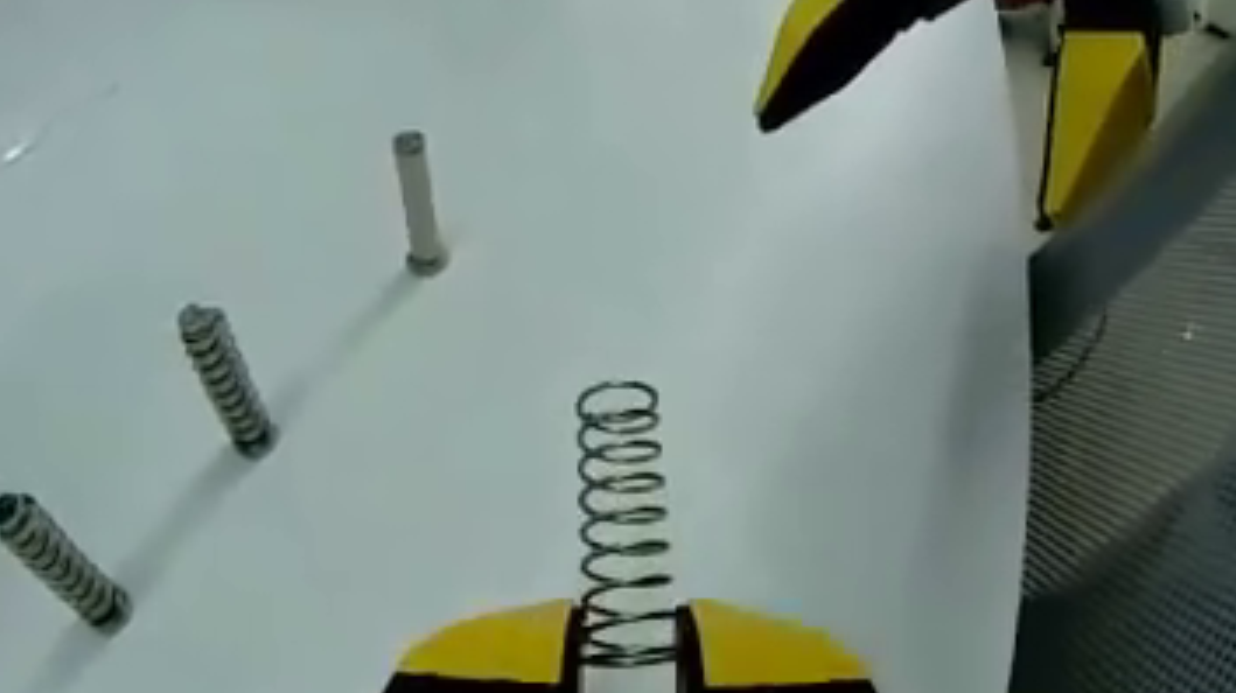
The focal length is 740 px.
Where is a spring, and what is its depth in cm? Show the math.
Pixel: (628, 516)
Endpoints: (577, 524), (665, 522)
Size in the image = sqrt((665 - 577)**2 + (524 - 522)**2) = 88 px
True size ~ 2.6 cm
Distance from the camera = focal length * true size / size in the image = 740 * 2.6 / 88 = 21.9 cm
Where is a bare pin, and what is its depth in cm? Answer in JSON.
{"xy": [421, 204], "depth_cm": 27.0}
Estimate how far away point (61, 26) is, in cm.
53.0
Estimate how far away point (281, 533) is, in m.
0.19
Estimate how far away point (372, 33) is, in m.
0.47
